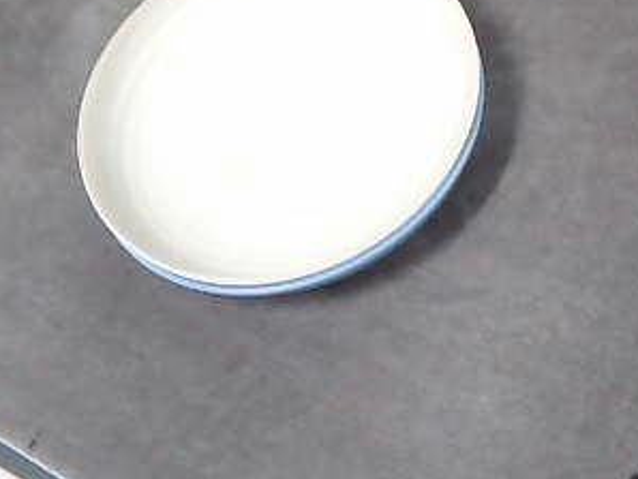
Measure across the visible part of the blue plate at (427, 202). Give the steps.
Physical span ≈ 20.3 cm
Edges: (92, 209), (469, 20)
Apparent span = sqrt((469 - 92)^2 + (209 - 20)^2) = 422 px
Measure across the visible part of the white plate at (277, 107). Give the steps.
Physical span ≈ 20.2 cm
Edges: (95, 207), (469, 20)
Apparent span = sqrt((469 - 95)^2 + (207 - 20)^2) = 418 px
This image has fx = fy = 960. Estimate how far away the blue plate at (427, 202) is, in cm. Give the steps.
Depth = focal length * physical span / apparent span = 960 * 20.3 / 422 = 46.2 cm
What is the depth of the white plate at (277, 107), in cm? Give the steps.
Depth = focal length * physical span / apparent span = 960 * 20.2 / 418 = 46.4 cm
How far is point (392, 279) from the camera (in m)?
0.438
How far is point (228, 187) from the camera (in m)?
0.484
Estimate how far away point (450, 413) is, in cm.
39.8
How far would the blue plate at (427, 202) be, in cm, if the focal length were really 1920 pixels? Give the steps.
Depth = focal length * physical span / apparent span = 1920 * 20.3 / 422 = 92.4 cm
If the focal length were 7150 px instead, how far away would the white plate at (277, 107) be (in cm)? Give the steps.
Depth = focal length * physical span / apparent span = 7150 * 20.2 / 418 = 345.5 cm
